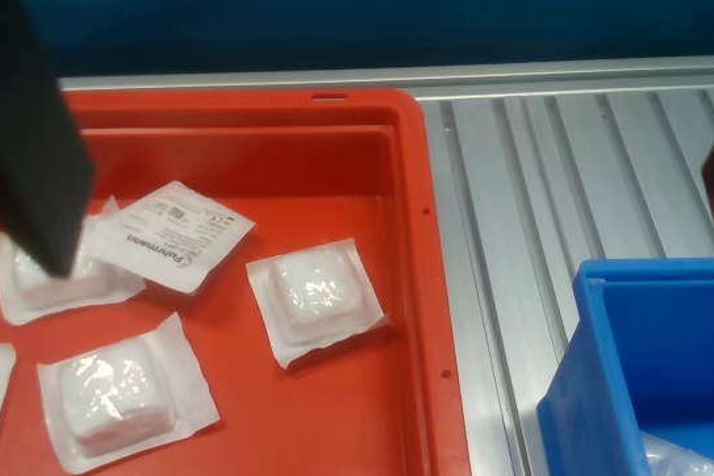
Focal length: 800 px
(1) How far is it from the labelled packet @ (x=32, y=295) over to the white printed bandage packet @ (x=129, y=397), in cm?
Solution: About 10.0 cm
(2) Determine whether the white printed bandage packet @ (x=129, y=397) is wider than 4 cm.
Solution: Yes
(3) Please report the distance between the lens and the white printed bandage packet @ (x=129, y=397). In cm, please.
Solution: About 42.6 cm
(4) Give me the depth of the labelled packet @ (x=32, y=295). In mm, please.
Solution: About 472 mm
